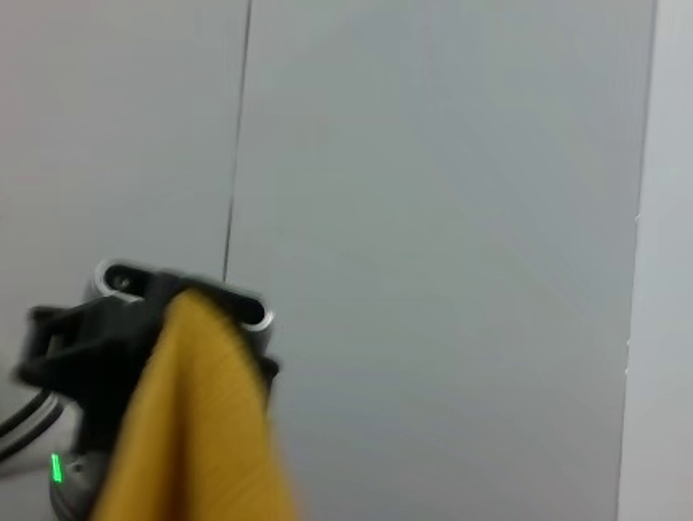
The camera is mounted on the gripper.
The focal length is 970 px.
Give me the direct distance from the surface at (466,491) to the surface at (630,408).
~182mm
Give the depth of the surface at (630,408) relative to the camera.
~909mm
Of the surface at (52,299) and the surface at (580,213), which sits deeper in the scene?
the surface at (580,213)
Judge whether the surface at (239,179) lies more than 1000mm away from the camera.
no
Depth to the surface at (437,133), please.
~874mm
